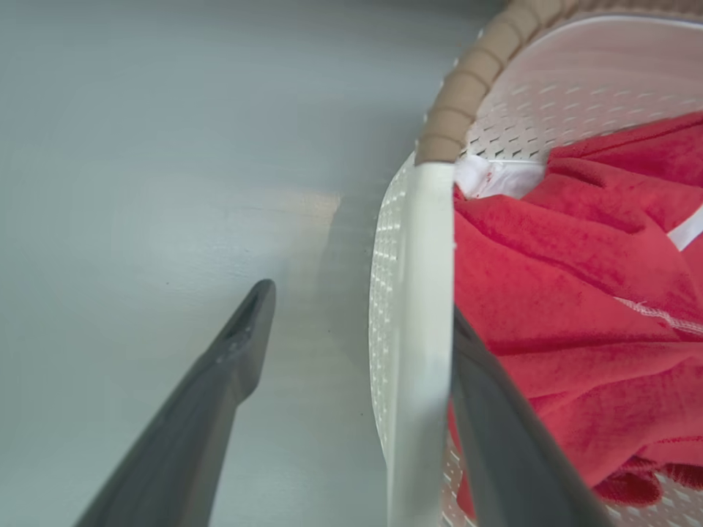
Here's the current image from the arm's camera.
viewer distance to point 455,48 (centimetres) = 23.8
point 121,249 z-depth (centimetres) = 20.5
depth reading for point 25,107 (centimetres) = 19.2
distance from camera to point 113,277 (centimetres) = 20.4
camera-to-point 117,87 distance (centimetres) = 20.2
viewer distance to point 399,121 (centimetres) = 23.5
